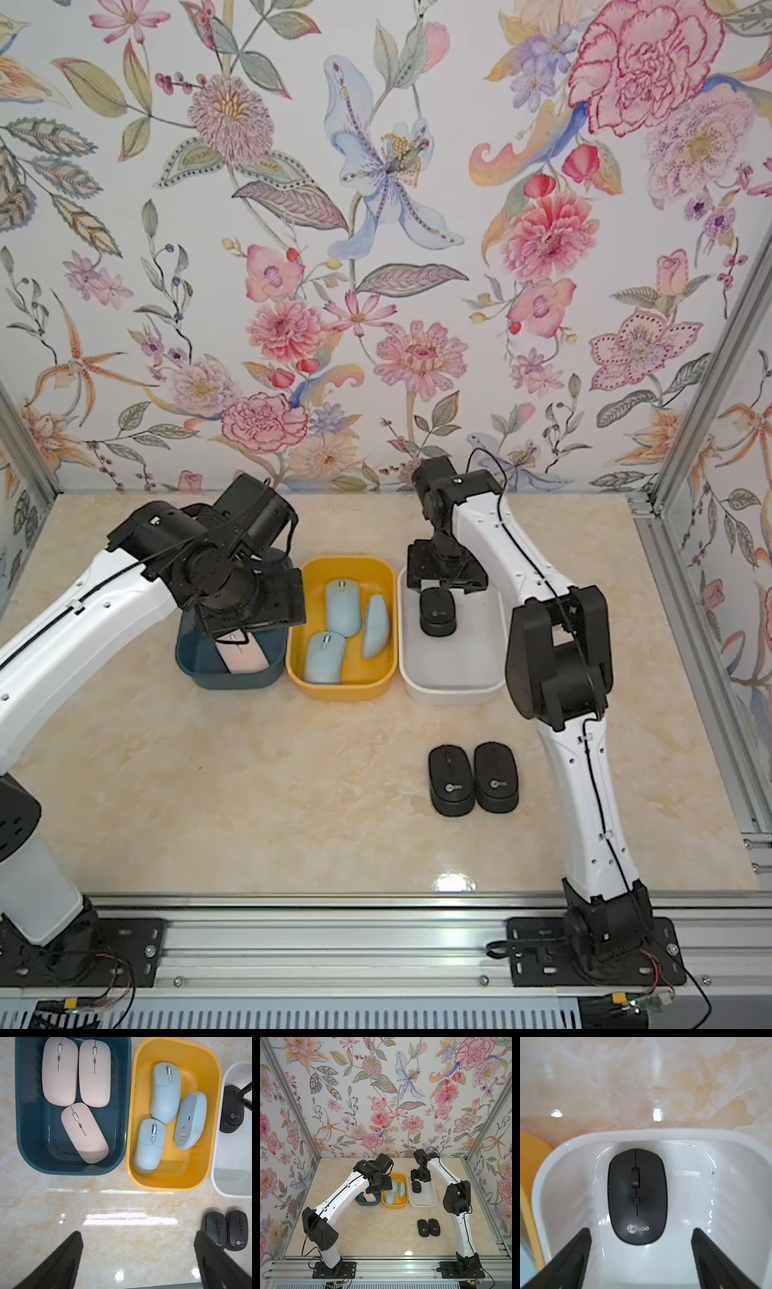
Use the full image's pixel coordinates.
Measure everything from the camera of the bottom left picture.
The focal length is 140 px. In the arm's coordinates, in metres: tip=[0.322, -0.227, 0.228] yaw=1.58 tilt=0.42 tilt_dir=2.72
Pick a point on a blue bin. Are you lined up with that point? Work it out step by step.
Blue bin: at (27, 1146)
Where the gripper would land: (121, 1176)
Error right in the image: about -0.149 m
Error up in the image: about 0.060 m
Image right, in the arm's axes = (cos(yaw), sin(yaw)) = (cos(1.58), sin(1.58)) = (-0.009, 1.000)
Image up, in the arm's axes = (-sin(yaw), cos(yaw)) = (-1.000, -0.009)
Move = error right * image right + error up * image up = -0.149 * (-0.009, 1.000) + 0.060 * (-1.000, -0.009) = (-0.059, -0.150) m
New position = tip + move = (0.322, -0.227) + (-0.059, -0.150) = (0.263, -0.377) m
Distance to move = sqrt((-0.059)^2 + (-0.150)^2) = 0.161 m
Lined up (within 0.02 m)? 0.161 >= 0.02, so no
